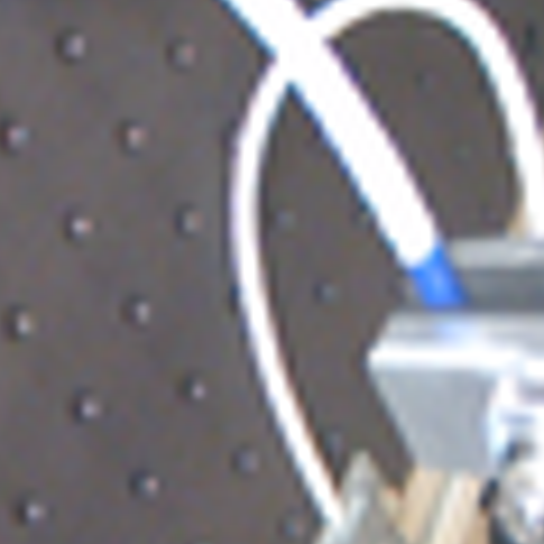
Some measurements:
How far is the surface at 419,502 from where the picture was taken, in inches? Approximately 14.4 inches.
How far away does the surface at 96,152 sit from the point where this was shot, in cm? Approximately 25.2 centimeters.
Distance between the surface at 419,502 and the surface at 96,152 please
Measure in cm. Approximately 17.6 centimeters.
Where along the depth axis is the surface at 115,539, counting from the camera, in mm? Approximately 255 millimeters.
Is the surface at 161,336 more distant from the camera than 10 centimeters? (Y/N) Y.
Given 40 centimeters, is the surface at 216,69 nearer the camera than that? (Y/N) Y.
